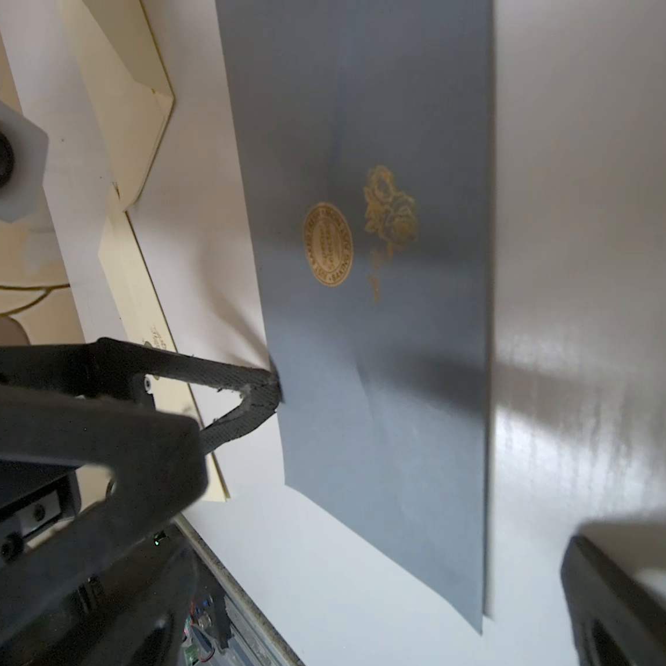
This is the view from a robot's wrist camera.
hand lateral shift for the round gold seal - Left by 1.7 cm
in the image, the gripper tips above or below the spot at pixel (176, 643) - Above
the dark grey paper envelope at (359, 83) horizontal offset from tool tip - Left by 0.5 cm
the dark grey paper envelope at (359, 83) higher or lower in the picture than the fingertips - Higher
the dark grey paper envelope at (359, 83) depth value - 10.8 cm
